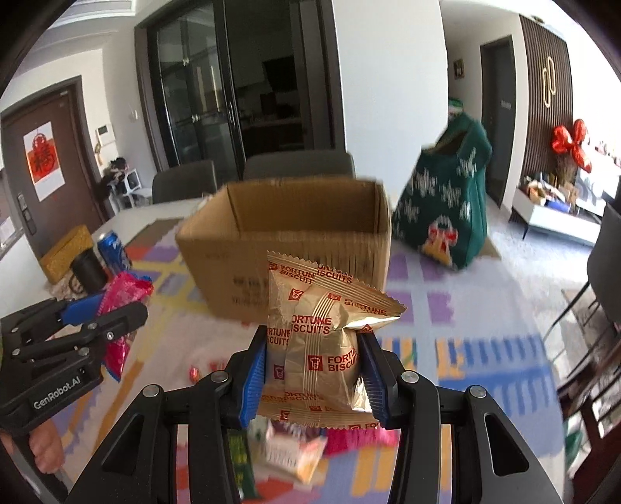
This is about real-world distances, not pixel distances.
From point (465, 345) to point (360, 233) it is twenty-two centimetres.
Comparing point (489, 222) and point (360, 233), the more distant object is point (489, 222).
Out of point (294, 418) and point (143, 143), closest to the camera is point (294, 418).
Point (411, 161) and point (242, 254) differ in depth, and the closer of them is point (242, 254).
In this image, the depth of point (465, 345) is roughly twenty-five centimetres.
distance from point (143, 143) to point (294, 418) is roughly two hundred twenty-six centimetres
